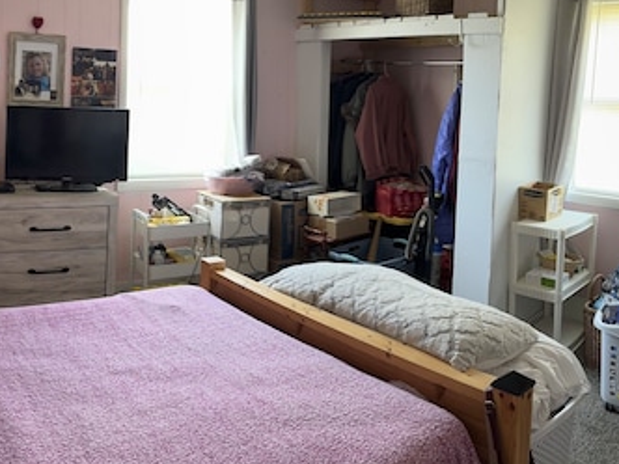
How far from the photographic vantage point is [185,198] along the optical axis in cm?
426

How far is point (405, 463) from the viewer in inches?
57.5

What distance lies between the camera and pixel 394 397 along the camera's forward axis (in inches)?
67.7

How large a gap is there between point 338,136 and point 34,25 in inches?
91.2

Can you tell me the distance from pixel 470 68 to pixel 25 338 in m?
2.87

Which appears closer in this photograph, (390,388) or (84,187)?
(390,388)

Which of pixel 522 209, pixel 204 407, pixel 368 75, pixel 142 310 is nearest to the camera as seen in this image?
pixel 204 407

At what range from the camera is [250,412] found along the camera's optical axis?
5.22ft

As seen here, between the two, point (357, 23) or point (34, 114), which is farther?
point (357, 23)

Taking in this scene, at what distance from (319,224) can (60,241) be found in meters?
1.69

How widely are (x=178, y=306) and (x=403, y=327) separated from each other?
2.52 ft

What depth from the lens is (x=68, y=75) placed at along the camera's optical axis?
367 centimetres

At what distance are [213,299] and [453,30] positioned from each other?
7.66 feet

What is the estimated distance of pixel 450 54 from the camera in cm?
488

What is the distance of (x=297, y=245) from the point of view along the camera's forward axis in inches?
172

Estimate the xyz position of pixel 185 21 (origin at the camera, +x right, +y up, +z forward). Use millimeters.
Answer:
(-795, 1359, 4119)

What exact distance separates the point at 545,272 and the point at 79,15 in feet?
10.2

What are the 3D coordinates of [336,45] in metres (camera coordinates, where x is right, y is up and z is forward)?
(0.20, 1.43, 5.07)

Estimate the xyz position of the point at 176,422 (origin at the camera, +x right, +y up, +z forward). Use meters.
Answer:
(-0.31, -0.43, 1.52)

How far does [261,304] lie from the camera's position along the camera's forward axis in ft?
7.63

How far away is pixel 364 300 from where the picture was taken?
2124 millimetres

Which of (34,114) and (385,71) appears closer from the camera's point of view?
(34,114)

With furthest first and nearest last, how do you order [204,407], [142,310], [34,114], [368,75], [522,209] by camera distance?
[368,75] > [522,209] > [34,114] > [142,310] > [204,407]
